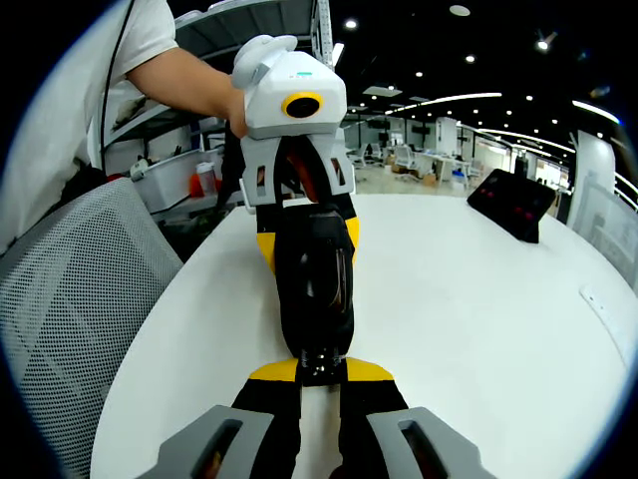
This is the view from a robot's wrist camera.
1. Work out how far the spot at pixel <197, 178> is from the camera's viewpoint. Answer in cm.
Along the camera's viewing axis, the spot at pixel <197, 178> is 101 cm out.
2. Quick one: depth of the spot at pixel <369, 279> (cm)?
The distance from the camera to the spot at pixel <369, 279> is 21 cm.
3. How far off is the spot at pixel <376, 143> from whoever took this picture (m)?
The depth of the spot at pixel <376, 143> is 4.93 m.
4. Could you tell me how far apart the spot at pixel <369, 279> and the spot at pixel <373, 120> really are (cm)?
The distance separating the spot at pixel <369, 279> and the spot at pixel <373, 120> is roughly 590 cm.
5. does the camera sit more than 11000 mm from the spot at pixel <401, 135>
No
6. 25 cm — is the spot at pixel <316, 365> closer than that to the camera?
Yes
